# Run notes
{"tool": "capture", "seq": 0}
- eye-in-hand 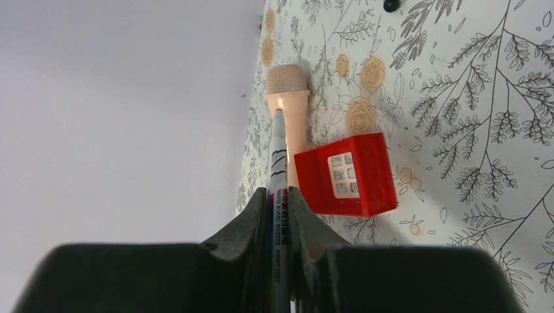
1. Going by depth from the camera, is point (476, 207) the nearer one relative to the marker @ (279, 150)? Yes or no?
No.
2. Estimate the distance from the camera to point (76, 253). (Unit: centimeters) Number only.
3.2
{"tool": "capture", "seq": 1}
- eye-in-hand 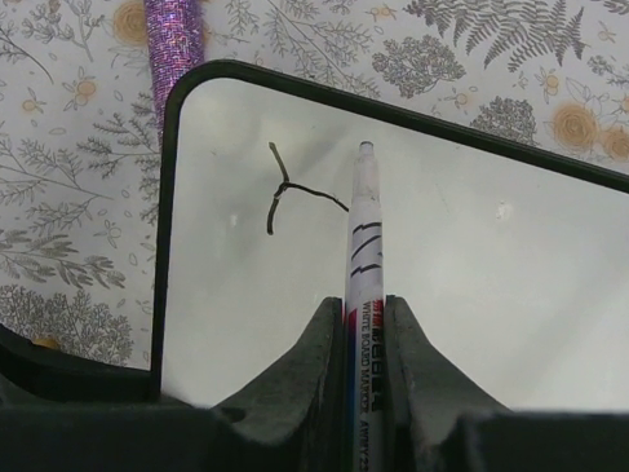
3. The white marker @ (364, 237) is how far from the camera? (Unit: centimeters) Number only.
13.9
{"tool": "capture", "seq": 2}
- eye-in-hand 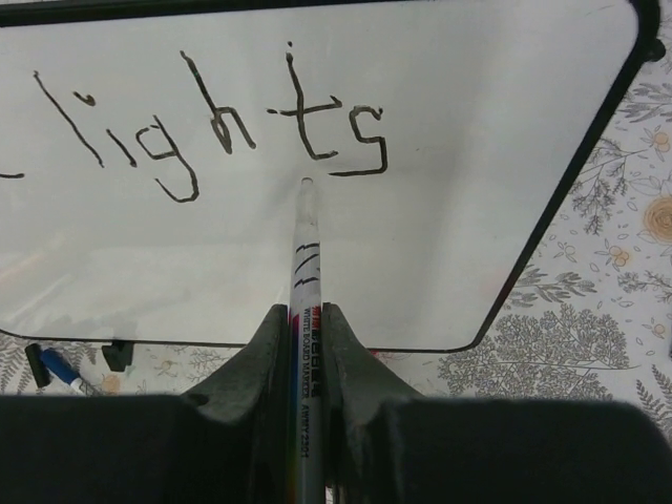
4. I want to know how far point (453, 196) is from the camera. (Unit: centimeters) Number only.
22.4
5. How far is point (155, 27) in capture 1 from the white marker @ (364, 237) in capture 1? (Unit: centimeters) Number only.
33.5
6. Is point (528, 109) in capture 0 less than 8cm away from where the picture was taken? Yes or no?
No.
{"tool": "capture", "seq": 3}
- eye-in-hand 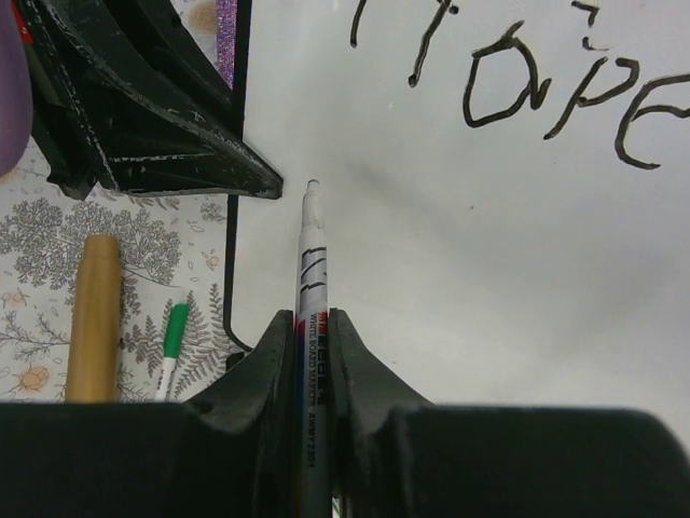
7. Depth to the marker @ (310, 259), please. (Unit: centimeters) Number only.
15.2
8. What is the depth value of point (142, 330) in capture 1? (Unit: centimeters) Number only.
40.9
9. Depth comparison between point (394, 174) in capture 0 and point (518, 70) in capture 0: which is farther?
point (394, 174) in capture 0
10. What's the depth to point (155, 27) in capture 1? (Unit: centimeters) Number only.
41.1
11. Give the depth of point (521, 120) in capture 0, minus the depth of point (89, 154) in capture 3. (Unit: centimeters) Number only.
-5.0
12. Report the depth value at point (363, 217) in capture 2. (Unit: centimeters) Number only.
24.1
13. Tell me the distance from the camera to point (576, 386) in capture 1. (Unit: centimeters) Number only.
24.8
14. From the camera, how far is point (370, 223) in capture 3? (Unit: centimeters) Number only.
23.3
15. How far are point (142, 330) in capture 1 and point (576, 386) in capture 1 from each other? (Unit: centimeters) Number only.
29.2
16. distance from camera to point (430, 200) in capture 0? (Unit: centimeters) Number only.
20.4
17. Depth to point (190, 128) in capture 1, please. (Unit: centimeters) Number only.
21.3
